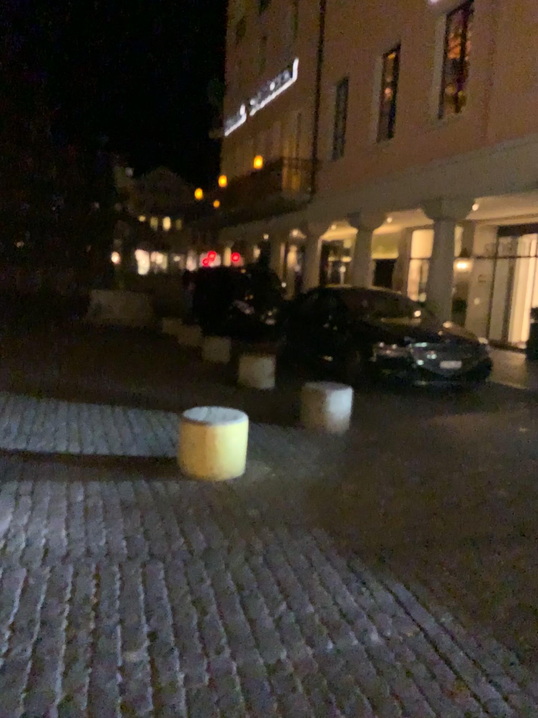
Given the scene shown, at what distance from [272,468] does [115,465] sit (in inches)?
45.7

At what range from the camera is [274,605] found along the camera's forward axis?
2668 mm

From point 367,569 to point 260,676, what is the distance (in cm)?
106

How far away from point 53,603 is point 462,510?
8.55 ft

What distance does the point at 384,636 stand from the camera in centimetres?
248

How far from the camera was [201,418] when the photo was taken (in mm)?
4312

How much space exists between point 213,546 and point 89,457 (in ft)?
5.49

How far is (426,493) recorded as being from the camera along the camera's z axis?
425 cm

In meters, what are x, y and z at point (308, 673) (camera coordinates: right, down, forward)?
(0.15, 1.18, 2.21)

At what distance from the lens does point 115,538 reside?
325cm

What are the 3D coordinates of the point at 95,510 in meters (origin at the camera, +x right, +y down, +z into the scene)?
(-1.03, 0.95, 3.60)

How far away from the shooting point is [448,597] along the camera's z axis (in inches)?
112

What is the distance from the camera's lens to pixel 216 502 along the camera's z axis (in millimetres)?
3877

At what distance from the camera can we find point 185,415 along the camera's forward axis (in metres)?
4.36

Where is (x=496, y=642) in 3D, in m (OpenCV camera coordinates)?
(0.94, 1.20, 2.50)

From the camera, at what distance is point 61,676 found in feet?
6.94
